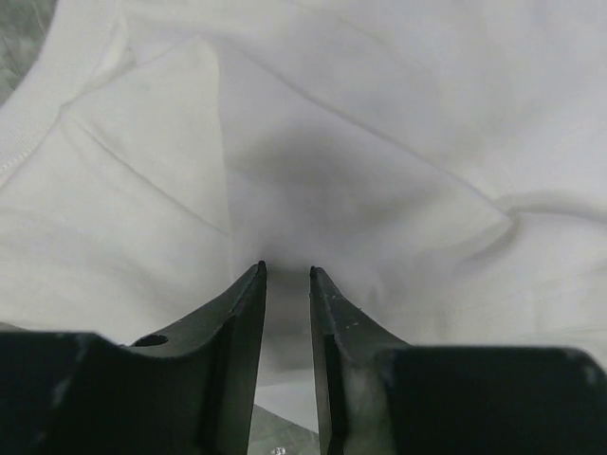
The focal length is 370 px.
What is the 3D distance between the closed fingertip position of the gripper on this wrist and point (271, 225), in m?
0.023

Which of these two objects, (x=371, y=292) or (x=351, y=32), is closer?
(x=351, y=32)

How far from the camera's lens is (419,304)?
171mm

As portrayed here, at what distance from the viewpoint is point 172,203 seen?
0.155 m

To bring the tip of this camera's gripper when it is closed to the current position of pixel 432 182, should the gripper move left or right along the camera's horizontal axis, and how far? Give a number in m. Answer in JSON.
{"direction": "right", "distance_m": 0.061}

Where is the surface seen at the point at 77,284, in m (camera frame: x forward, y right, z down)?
(0.160, -0.098, 0.024)

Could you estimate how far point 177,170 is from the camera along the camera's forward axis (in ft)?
0.498

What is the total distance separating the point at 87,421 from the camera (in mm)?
37

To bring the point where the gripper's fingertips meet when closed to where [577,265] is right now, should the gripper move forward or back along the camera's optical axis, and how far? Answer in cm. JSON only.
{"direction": "forward", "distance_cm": 2.1}

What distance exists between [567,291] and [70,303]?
0.228 meters

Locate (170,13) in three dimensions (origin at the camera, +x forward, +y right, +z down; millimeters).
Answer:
(139, -50, -82)

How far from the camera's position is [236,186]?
0.507 ft

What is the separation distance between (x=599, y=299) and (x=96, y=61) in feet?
0.804

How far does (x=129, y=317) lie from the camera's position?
0.165m

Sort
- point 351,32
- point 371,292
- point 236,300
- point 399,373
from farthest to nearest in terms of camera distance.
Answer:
point 371,292
point 351,32
point 236,300
point 399,373

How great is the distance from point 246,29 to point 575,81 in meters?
0.136

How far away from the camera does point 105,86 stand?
143 millimetres

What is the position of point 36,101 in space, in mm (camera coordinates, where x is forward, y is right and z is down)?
(143, -104, -50)

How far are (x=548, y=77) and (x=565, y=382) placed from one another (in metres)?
0.163

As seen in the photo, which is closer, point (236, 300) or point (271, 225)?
point (236, 300)

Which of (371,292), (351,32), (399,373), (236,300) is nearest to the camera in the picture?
(399,373)

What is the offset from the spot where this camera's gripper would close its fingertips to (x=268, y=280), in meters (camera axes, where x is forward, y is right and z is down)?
(0.015, -0.009, 0.005)

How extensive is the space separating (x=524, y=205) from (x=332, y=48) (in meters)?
0.106

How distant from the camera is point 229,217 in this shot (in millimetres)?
157

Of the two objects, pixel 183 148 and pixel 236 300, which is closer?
pixel 236 300

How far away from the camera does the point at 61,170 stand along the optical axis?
0.149m

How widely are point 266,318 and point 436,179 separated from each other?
0.096 meters
